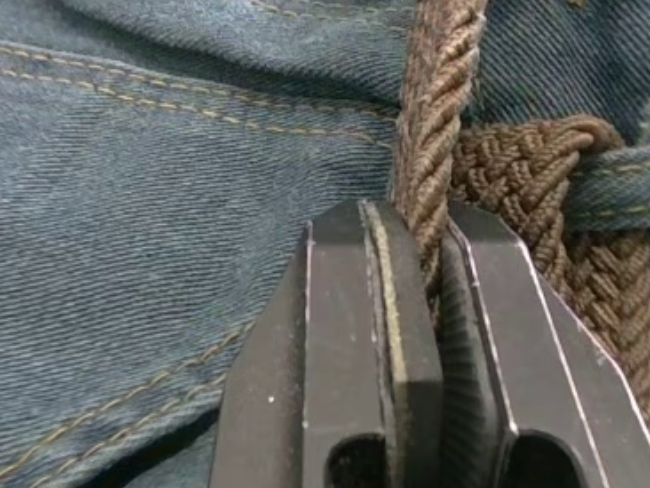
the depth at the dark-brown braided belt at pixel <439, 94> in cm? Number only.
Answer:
8.0
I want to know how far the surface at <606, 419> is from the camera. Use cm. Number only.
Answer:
5.9
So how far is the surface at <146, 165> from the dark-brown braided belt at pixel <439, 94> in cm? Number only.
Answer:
7.8
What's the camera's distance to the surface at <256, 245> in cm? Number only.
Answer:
12.5
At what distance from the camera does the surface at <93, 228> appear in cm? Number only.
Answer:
13.3
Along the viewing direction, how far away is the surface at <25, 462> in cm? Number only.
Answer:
10.4
